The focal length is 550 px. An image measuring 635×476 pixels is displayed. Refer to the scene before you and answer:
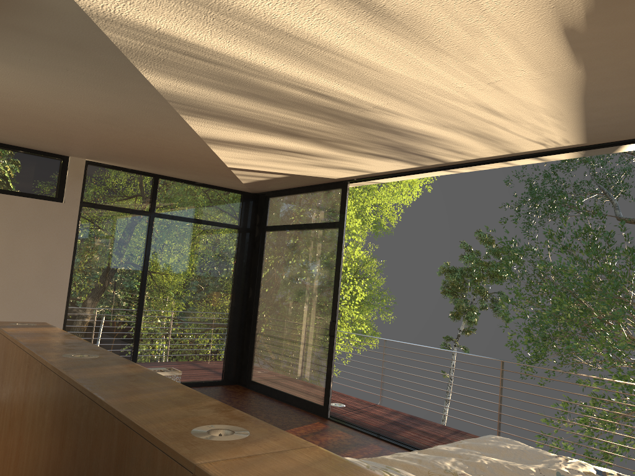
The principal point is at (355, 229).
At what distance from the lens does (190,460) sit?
44.3 inches

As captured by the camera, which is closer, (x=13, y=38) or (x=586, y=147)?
(x=13, y=38)

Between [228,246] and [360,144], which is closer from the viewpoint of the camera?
[360,144]

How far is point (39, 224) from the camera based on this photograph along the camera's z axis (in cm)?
553

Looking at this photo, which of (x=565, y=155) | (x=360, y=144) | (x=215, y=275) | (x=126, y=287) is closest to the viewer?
(x=360, y=144)

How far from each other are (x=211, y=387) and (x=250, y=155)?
3982 mm

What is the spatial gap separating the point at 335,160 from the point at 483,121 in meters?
1.57

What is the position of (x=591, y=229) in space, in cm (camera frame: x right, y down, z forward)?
(416, 0, 968)

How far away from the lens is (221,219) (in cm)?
695

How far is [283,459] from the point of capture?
1.18m

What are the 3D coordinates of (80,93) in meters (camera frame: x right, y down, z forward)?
(-1.16, -0.58, 2.31)

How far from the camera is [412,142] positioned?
3.48 m

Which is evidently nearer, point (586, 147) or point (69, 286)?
point (586, 147)

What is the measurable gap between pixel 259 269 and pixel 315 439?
2.70 m

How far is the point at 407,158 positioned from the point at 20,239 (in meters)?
3.95

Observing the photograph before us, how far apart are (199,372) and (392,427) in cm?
260

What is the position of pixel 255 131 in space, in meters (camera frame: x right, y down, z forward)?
(-0.54, -0.52, 2.92)

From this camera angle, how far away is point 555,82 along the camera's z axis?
212 cm

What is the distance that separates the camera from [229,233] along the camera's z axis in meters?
7.03

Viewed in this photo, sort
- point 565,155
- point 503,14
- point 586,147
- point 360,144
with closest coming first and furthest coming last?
point 503,14 → point 360,144 → point 586,147 → point 565,155

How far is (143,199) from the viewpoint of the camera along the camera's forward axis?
6.33 meters

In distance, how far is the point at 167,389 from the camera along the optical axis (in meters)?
1.79

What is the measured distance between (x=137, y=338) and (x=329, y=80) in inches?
204
